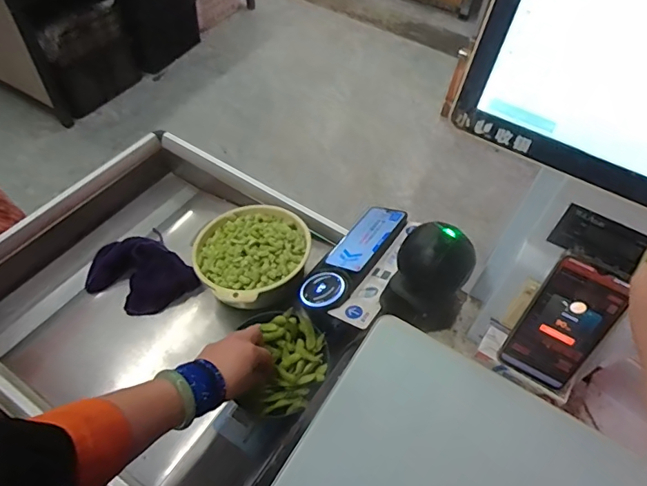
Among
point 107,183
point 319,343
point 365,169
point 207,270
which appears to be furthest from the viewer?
point 365,169

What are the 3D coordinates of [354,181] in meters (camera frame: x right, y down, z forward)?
(0.148, -0.291, 2.251)

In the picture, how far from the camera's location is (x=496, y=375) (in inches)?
22.03

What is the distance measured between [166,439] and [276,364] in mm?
180

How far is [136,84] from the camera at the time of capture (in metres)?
2.576

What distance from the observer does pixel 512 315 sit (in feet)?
1.802

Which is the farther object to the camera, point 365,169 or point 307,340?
point 365,169

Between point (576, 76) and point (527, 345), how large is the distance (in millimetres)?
289

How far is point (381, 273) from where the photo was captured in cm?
74.8

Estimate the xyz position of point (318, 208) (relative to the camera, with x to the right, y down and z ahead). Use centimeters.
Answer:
(-2.3, -15.5, 213.1)

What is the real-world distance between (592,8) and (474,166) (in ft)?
6.907

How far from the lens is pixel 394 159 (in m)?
2.346

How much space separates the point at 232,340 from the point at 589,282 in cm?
42.2

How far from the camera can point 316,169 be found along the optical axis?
2.290m

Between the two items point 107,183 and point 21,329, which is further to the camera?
point 107,183

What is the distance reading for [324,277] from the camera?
0.733m

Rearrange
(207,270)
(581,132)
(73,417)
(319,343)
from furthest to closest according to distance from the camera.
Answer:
1. (207,270)
2. (319,343)
3. (73,417)
4. (581,132)

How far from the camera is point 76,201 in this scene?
35.66 inches

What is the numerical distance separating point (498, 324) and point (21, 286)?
0.823m

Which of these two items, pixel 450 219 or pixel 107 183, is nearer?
pixel 107 183

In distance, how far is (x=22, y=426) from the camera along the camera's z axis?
40.4 centimetres

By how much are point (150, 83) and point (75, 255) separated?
1980 millimetres

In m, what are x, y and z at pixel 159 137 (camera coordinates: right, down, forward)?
(-0.350, -0.224, 1.019)
